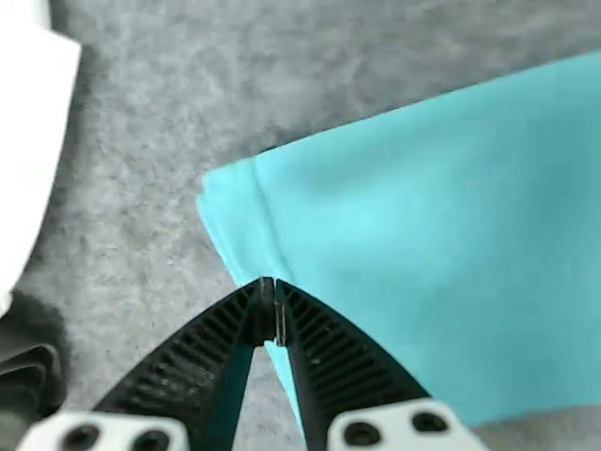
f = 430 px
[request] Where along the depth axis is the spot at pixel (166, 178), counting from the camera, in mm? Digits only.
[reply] 167
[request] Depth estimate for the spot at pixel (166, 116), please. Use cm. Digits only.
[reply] 16.0
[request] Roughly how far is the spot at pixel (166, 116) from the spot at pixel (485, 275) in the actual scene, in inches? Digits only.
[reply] 5.6
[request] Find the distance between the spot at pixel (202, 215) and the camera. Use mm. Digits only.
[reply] 172
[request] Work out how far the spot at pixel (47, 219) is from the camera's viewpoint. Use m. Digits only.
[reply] 0.175
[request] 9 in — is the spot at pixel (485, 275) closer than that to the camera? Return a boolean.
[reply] True
